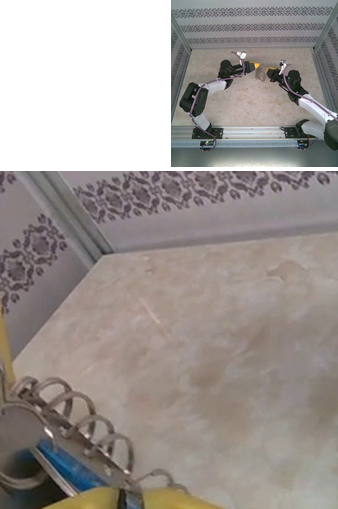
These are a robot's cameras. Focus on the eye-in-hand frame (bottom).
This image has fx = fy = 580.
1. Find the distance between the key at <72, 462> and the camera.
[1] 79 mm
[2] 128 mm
[2]
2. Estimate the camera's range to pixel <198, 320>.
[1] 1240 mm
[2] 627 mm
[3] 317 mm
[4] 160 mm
[2]
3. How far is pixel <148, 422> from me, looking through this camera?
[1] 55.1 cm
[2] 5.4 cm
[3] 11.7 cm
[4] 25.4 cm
[1]
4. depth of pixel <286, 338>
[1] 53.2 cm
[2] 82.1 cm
[1]
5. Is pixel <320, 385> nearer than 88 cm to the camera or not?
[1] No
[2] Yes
[2]
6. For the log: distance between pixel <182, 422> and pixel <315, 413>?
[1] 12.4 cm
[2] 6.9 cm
[1]
